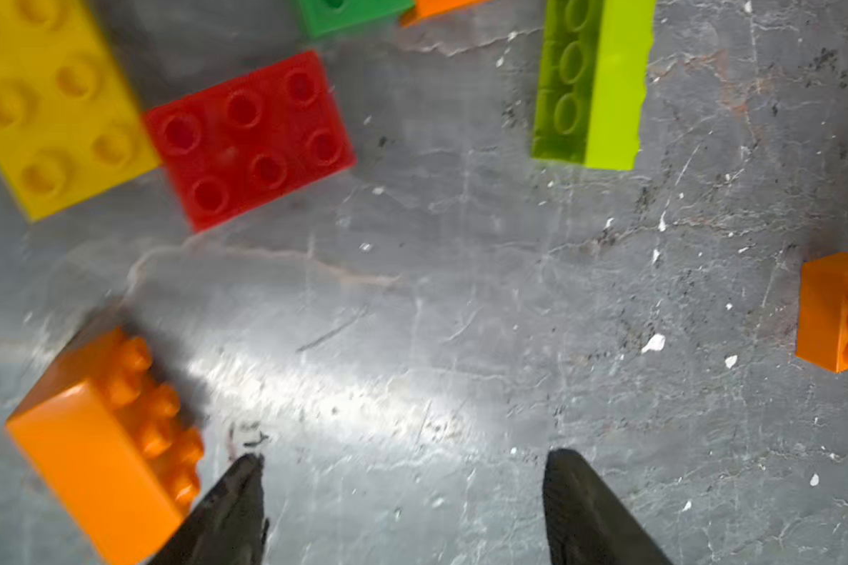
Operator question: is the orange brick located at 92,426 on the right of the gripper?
no
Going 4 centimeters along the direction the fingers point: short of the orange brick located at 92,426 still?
no
